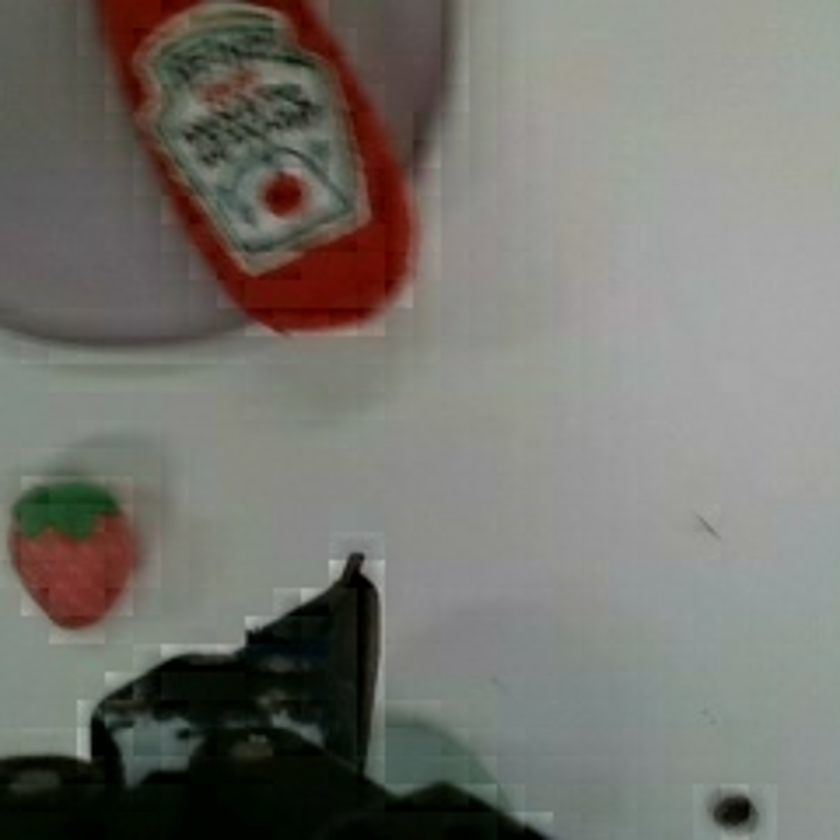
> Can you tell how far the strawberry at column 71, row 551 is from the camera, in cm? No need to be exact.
It's about 37 cm away.
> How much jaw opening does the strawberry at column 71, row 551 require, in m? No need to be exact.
My estimate is 0.04 m.
